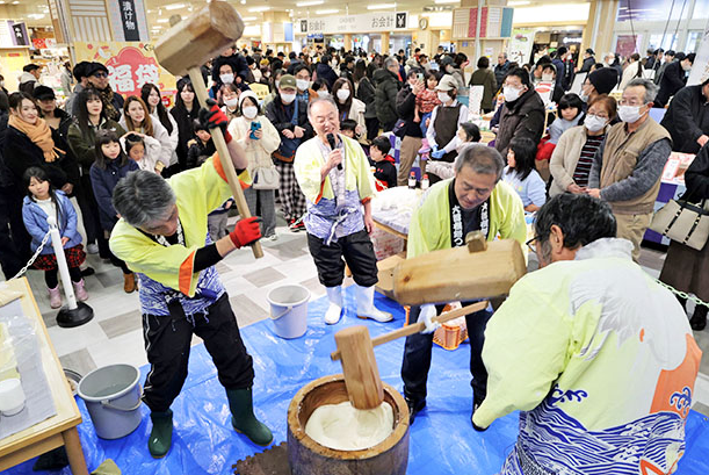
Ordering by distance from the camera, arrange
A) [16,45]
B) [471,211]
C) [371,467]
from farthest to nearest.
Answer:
1. [16,45]
2. [471,211]
3. [371,467]

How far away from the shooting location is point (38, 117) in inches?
163

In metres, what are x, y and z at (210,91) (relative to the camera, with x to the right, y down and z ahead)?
(-2.33, -2.36, 7.37)

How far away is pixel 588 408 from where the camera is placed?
123cm

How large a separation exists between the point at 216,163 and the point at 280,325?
1652 mm

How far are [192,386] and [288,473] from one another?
1.05 meters

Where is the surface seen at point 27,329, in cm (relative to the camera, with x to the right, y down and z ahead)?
(-167, 47, 233)

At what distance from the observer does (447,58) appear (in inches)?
403

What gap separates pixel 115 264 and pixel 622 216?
477 centimetres

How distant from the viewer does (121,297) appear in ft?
13.7

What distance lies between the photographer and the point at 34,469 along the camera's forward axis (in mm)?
2381

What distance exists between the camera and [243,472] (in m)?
2.33

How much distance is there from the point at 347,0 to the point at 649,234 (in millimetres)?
16442

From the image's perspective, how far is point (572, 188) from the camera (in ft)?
13.1

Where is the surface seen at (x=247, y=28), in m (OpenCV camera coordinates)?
(-7.31, -14.30, 31.18)

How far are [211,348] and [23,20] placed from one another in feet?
72.7

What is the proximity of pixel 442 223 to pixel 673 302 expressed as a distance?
1174mm

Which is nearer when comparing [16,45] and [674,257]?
[674,257]

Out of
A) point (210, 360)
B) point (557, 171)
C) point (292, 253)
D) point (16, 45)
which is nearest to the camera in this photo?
point (210, 360)

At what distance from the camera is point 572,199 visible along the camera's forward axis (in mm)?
1390

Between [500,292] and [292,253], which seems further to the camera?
[292,253]

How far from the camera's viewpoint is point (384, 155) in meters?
5.49
